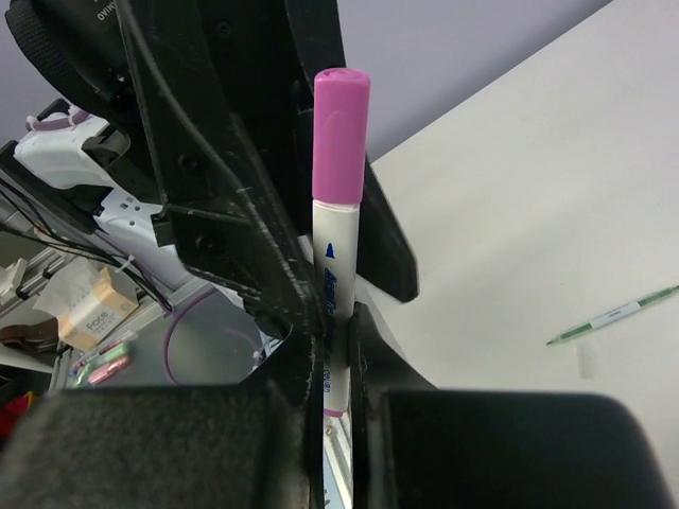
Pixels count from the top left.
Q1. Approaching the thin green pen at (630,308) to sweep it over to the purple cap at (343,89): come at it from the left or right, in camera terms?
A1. right

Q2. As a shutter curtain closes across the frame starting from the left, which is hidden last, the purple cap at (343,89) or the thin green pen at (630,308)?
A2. the thin green pen

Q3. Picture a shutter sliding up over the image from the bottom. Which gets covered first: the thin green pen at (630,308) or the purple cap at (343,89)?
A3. the thin green pen

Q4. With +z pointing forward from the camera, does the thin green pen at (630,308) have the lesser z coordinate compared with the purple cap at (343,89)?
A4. no

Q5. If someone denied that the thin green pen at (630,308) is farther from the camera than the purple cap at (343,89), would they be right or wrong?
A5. wrong

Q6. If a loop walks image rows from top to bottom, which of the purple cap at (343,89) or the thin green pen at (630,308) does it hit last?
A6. the thin green pen

